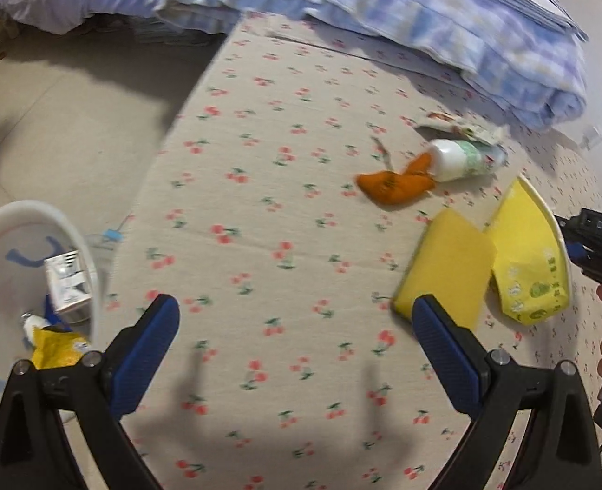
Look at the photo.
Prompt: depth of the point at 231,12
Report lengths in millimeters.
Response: ~320 millimeters

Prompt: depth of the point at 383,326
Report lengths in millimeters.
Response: ~182 millimeters

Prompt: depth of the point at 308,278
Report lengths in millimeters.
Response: ~183 millimeters

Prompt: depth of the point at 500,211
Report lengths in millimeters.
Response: ~206 millimeters

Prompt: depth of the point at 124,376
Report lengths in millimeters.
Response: ~64 millimeters

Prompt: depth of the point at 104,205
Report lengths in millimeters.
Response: ~465 millimeters

